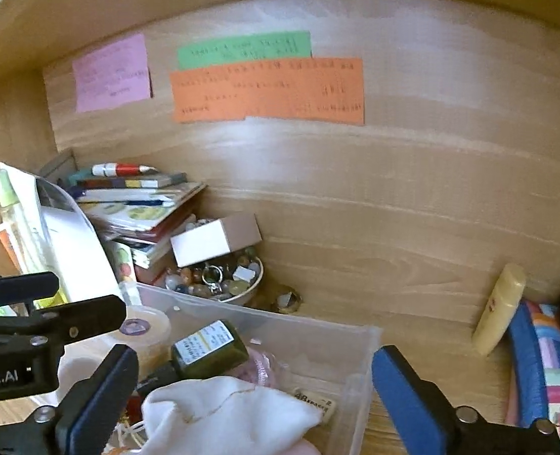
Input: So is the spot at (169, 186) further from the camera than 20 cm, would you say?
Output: yep
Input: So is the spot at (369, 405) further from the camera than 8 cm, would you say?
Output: yep
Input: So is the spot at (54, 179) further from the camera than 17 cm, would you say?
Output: yep
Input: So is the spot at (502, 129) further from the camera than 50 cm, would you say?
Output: nope
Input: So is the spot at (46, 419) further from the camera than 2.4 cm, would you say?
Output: yep
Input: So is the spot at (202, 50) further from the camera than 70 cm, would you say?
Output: nope
